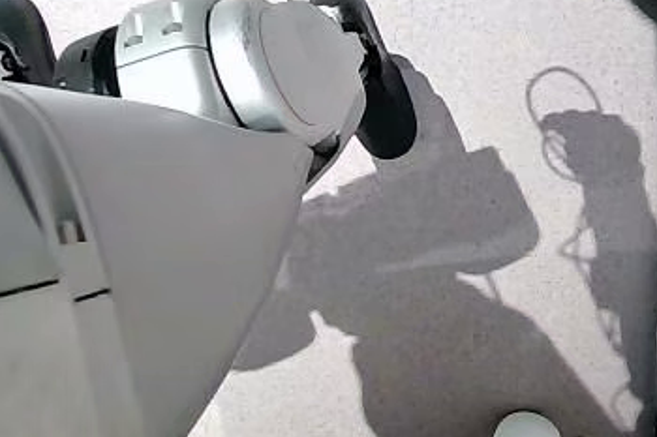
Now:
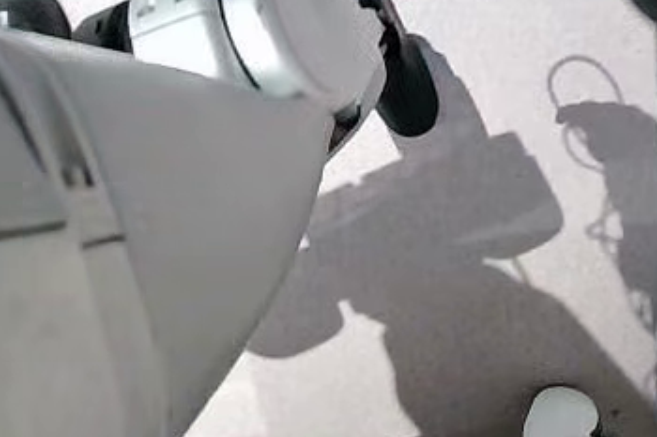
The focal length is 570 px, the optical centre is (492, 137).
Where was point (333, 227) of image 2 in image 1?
[305, 245]
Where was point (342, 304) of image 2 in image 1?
[313, 315]
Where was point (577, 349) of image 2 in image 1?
[544, 372]
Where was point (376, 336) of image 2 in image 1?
[345, 352]
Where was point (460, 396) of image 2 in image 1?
[427, 418]
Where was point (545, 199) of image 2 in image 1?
[520, 216]
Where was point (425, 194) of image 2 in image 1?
[399, 213]
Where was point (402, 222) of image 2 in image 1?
[376, 240]
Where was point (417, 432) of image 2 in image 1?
out of view
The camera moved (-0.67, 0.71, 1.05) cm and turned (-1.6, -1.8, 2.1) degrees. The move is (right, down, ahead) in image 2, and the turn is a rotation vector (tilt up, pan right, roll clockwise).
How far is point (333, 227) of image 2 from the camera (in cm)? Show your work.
In image 1: (305, 245)
Lens distortion: small
Corrected for the turn = (305, 245) rotated by (1.6, 1.8, -2.1) degrees = (329, 234)
Disparity in y = 234 - 227 = 7 px, too small to triangulate
Estimated depth ~ 68.2 cm
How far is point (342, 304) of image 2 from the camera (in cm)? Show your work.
In image 1: (313, 315)
Lens distortion: small
Corrected for the turn = (313, 315) rotated by (1.6, 1.8, -2.1) degrees = (340, 302)
Disparity in x = 340 - 342 = -2 px, too small to triangulate
Estimated depth ~ 69.6 cm
